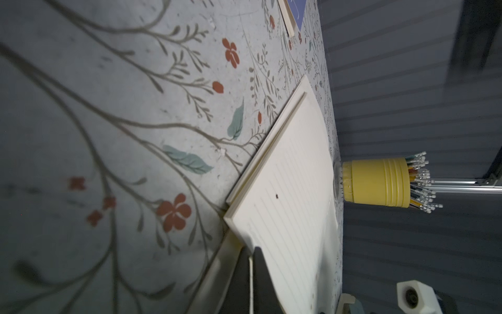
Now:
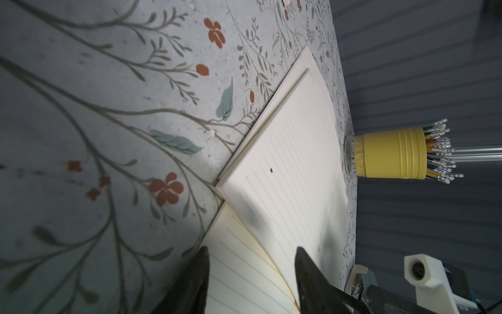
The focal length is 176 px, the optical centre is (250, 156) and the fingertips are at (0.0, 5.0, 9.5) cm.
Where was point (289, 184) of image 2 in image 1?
[291, 209]
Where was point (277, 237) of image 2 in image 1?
[281, 268]
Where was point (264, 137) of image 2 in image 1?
[270, 161]
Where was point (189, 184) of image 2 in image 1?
[197, 207]
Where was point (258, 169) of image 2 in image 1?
[265, 196]
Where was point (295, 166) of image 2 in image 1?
[297, 190]
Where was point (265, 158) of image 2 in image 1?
[271, 183]
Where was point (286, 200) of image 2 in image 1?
[289, 226]
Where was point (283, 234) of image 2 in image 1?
[287, 264]
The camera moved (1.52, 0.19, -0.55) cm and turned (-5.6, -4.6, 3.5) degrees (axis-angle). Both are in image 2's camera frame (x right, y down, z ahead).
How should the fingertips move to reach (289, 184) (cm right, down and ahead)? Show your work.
Match in image 1: (291, 209)
Lens distortion: small
Without the rotation = (291, 209) rotated by (5.6, 4.6, -3.5) degrees = (308, 189)
Disparity in x = 308 − 289 = 19 px
Pixels from centre = 308 − 250 = 58 px
Depth = (focal length × move right − pixels from centre × move ahead) / disparity = (176 × 1.52 − 58 × (-0.55)) / 19 = (267.52 − (-31.9)) / 19 = 299.42 / 19 = 15.8 cm
Right of the camera ≈ 3.4 cm
Down from the camera ≈ 2.4 cm
Offset = (right, down, depth) − fingertips = (3.4, 2.4, 15.8) − (0.0, 5.0, 9.5) = (3.4, -2.6, 6.3) cm
Would the fingertips close on that exact spot? no
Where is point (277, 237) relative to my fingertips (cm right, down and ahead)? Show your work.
Match in image 1: (281, 268)
Lens distortion: small
Without the rotation = (281, 268) rotated by (5.6, 4.6, -3.5) degrees = (300, 245)
Disparity in x = 300 − 277 = 23 px
Pixels from centre = 300 − 250 = 50 px
Depth = (focal length × move right − pixels from centre × move ahead) / disparity = (176 × 1.52 − 50 × (-0.55)) / 23 = (267.52 − (-27.5)) / 23 = 295.02 / 23 = 12.8 cm
Right of the camera ≈ 1.9 cm
Down from the camera ≈ 5.5 cm
Offset = (right, down, depth) − fingertips = (1.9, 5.5, 12.8) − (0.0, 5.0, 9.5) = (1.9, 0.5, 3.3) cm
Would the fingertips close on that exact spot? no
